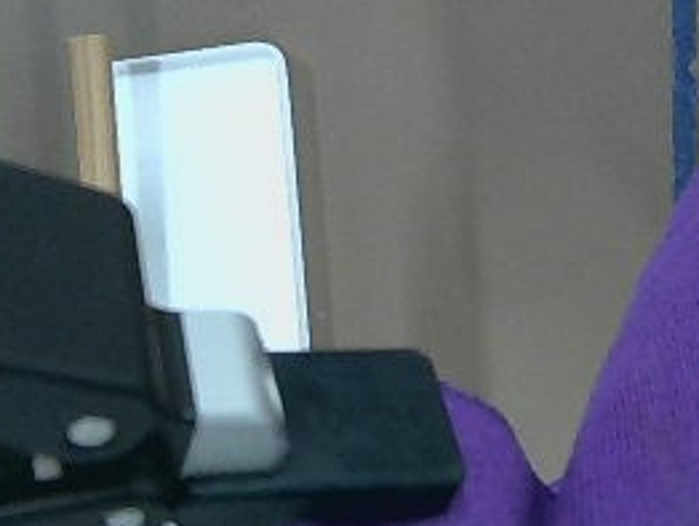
**Assess if the spot at (356,428) is at a larger distance from the camera than the spot at (574,25).**
no

**How far away from the viewer does the spot at (436,444) sit in metres?**
0.209 m

**Could you estimate how far the spot at (585,166) is from the camera in metres?**
0.485 m

